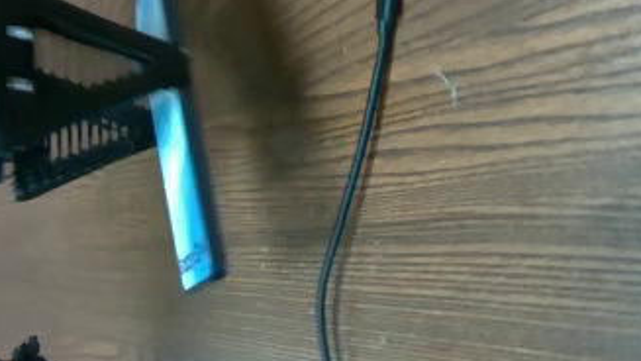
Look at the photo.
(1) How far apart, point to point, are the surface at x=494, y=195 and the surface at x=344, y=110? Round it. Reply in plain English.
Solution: As the crow flies, the surface at x=494, y=195 to the surface at x=344, y=110 is 4 inches.
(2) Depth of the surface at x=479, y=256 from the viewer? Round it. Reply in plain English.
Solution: The surface at x=479, y=256 lies at roughly 11 inches from the camera.
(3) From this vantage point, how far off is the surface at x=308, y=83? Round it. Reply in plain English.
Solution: From the viewpoint of this photo, the surface at x=308, y=83 is 13 inches away.
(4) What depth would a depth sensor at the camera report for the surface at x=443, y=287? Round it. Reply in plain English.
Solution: The distance from the camera to the surface at x=443, y=287 comes out to 11 inches.
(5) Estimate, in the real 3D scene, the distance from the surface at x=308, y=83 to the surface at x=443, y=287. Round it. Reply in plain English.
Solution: The estimated distance from the surface at x=443, y=287 to the surface at x=308, y=83 is 5 inches.
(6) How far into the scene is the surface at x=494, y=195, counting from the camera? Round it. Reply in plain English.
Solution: From the lens, the surface at x=494, y=195 is about 10 inches away.
